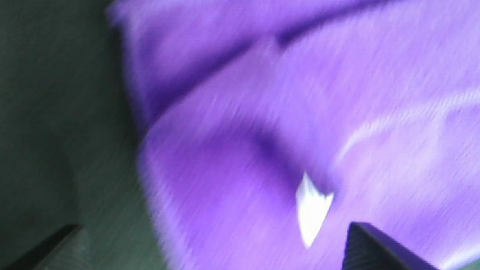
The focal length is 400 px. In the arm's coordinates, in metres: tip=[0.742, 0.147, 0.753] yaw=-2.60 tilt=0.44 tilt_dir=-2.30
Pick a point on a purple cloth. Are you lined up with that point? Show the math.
Purple cloth: pixel (335, 74)
Where the gripper would land: (187, 220)
Offset right in the picture ~ 0.060 m
Offset up in the picture ~ 0.050 m
Picture right, in the arm's axes = (cos(yaw), sin(yaw)) = (cos(-2.60), sin(-2.60)) = (-0.857, -0.516)
Picture up, in the arm's axes = (-sin(yaw), cos(yaw)) = (0.516, -0.857)
Move = offset right * picture right + offset up * picture up = 0.060 * (-0.857, -0.516) + 0.050 * (0.516, -0.857) = (-0.026, -0.074) m
Goal = tip + move = (0.742, 0.147) + (-0.026, -0.074) = (0.716, 0.073) m
Length of the move = sqrt((-0.026)**2 + (-0.074)**2) = 0.078 m
Lined up (within 0.02 m)? 0.078 >= 0.02, so no
